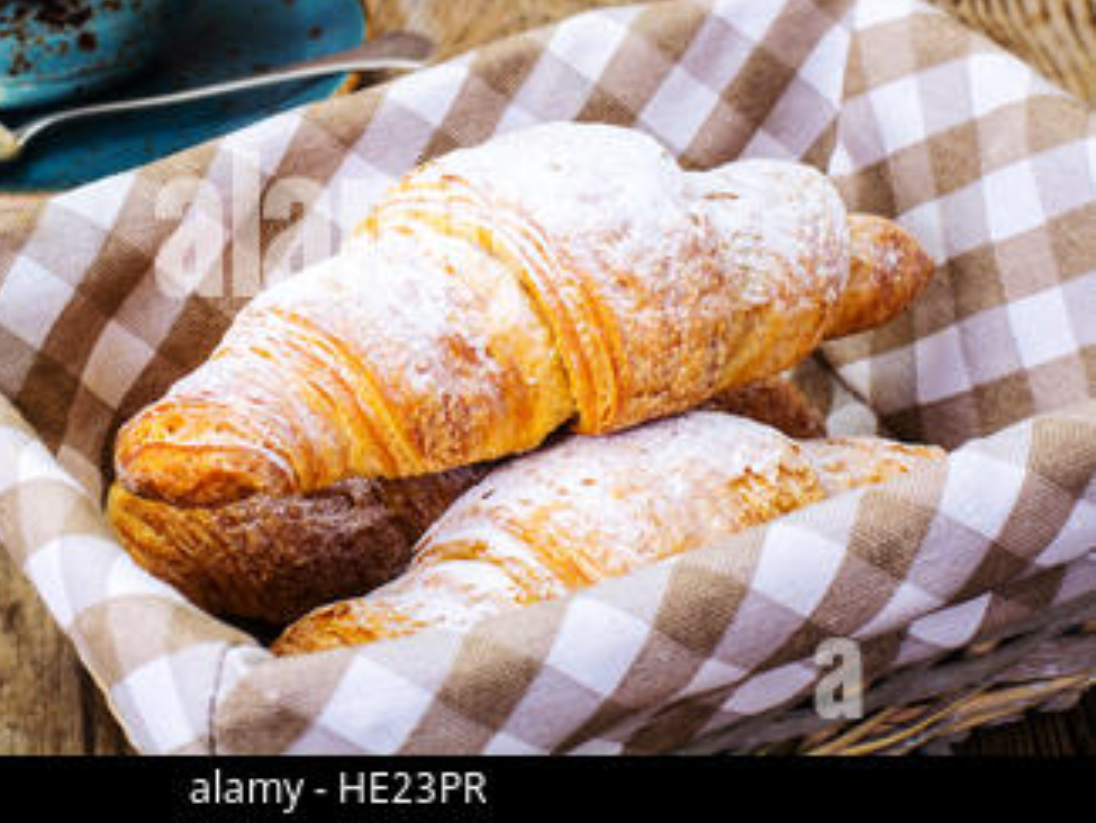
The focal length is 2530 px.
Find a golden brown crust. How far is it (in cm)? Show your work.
Location: (521, 315)
Edges: (116, 443), (905, 234)
Apparent span = sqrt((905 - 116)^2 + (443 - 234)^2) = 816 px
Actual span ≈ 14.5 cm
Distance from the camera = focal length * actual span / apparent span = 2530 * 14.5 / 816 = 45.0 cm
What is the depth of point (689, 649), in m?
0.40
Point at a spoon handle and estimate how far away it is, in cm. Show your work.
Location: (295, 72)
Edges: (18, 129), (433, 45)
Apparent span = sqrt((433 - 18)^2 + (129 - 45)^2) = 423 px
Actual span ≈ 9.6 cm
Distance from the camera = focal length * actual span / apparent span = 2530 * 9.6 / 423 = 57.4 cm
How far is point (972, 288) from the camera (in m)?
0.51
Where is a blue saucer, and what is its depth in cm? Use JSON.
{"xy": [204, 52], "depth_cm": 59.1}
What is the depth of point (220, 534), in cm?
45.4
